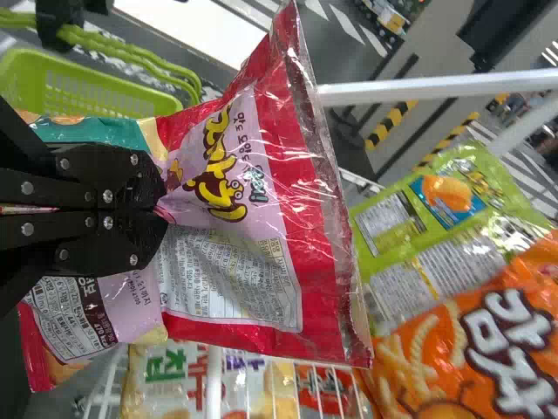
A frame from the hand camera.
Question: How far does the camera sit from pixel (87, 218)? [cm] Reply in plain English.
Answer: Measured from the camera, pixel (87, 218) is 12.5 cm away.

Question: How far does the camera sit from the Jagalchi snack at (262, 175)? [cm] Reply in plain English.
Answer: Measured from the camera, the Jagalchi snack at (262, 175) is 15.3 cm away.

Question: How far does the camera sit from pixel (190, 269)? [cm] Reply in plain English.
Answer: Measured from the camera, pixel (190, 269) is 17.9 cm away.

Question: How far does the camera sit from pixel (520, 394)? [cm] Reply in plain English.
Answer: Measured from the camera, pixel (520, 394) is 25.6 cm away.

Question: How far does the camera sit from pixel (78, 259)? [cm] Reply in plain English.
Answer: Measured from the camera, pixel (78, 259) is 12.3 cm away.

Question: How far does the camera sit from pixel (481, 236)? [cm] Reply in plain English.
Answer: Measured from the camera, pixel (481, 236) is 35.0 cm away.

